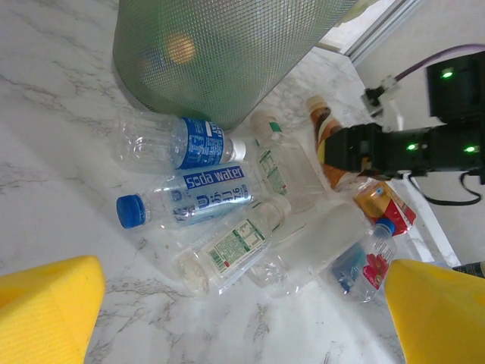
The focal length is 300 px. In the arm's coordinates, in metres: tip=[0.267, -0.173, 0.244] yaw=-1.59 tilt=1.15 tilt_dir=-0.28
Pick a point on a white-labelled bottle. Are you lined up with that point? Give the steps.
White-labelled bottle: pixel (220, 258)
Going straight down, the gripper lands at: (114, 331)
Offset right in the picture: about 0.073 m
Offset up in the picture: about 0.064 m
Picture right, in the arm's axes = (cos(yaw), sin(yaw)) = (cos(-1.59), sin(-1.59)) = (-0.019, -1.000)
Picture up, in the arm's axes = (-sin(yaw), cos(yaw)) = (1.000, -0.019)
Move = offset right * picture right + offset up * picture up = 0.073 * (-0.019, -1.000) + 0.064 * (1.000, -0.019) = (0.063, -0.074) m
Goal = tip + move = (0.267, -0.173) + (0.063, -0.074) = (0.330, -0.247) m
Distance to move = sqrt(0.063^2 + (-0.074)^2) = 0.097 m
Lined up (within 0.02 m)? 0.097 >= 0.02, so no
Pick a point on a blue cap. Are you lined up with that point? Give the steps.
Blue cap: pixel (130, 208)
Going straight down, the gripper lands at: (114, 331)
Offset right in the picture: about -0.016 m (measured parallel to the ground, though from here the point appears right of the landing spot)
Offset up in the picture: about 0.103 m
Picture right, in the arm's axes = (cos(yaw), sin(yaw)) = (cos(-1.59), sin(-1.59)) = (-0.019, -1.000)
Picture up, in the arm's axes = (-sin(yaw), cos(yaw)) = (1.000, -0.019)
Move = offset right * picture right + offset up * picture up = -0.016 * (-0.019, -1.000) + 0.103 * (1.000, -0.019) = (0.103, 0.014) m
Goal = tip + move = (0.267, -0.173) + (0.103, 0.014) = (0.370, -0.159) m
Distance to move = sqrt(0.103^2 + 0.014^2) = 0.104 m
Lined up (within 0.02 m)? 0.104 >= 0.02, so no
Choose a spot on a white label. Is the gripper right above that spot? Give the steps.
White label: pixel (245, 239)
Going straight down, the gripper lands at: (114, 331)
Offset right in the picture: about 0.100 m
Offset up in the picture: about 0.090 m
Picture right, in the arm's axes = (cos(yaw), sin(yaw)) = (cos(-1.59), sin(-1.59)) = (-0.019, -1.000)
Picture up, in the arm's axes = (-sin(yaw), cos(yaw)) = (1.000, -0.019)
Move = offset right * picture right + offset up * picture up = 0.100 * (-0.019, -1.000) + 0.090 * (1.000, -0.019) = (0.088, -0.102) m
Goal = tip + move = (0.267, -0.173) + (0.088, -0.102) = (0.355, -0.275) m
Distance to move = sqrt(0.088^2 + (-0.102)^2) = 0.135 m
Lined up (within 0.02 m)? 0.135 >= 0.02, so no
